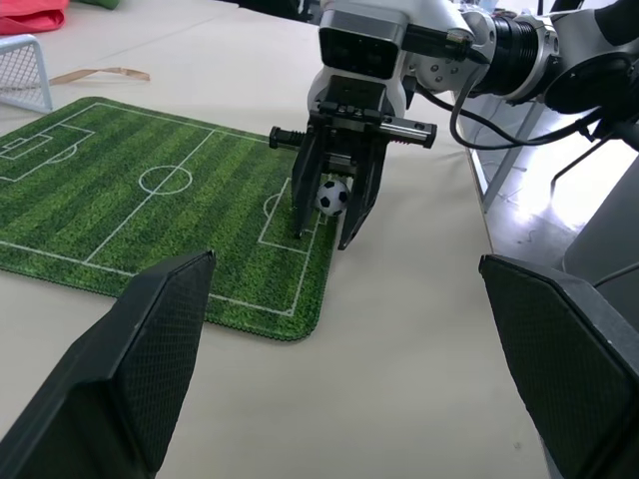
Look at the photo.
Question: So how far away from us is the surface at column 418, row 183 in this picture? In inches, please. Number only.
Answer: 12.7

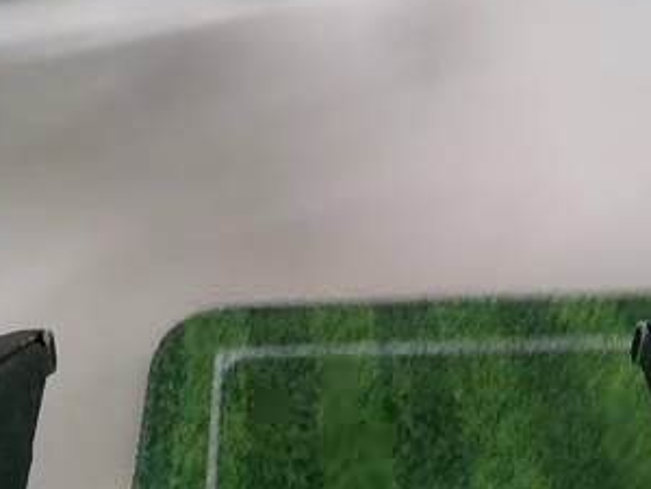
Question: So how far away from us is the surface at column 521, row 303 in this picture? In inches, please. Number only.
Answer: 6.7

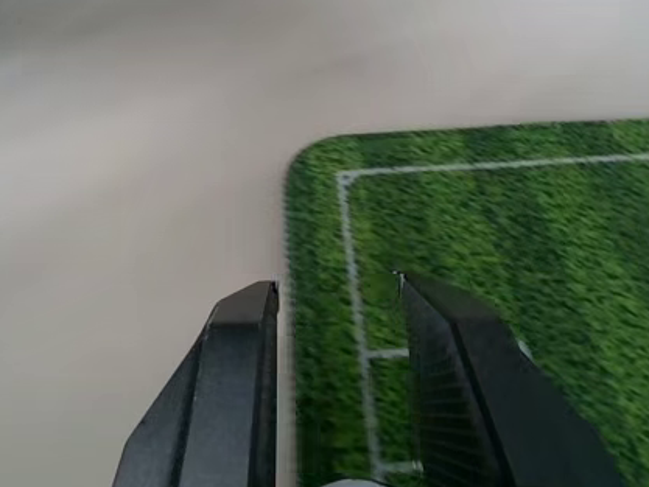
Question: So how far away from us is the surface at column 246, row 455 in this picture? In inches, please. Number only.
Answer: 2.4

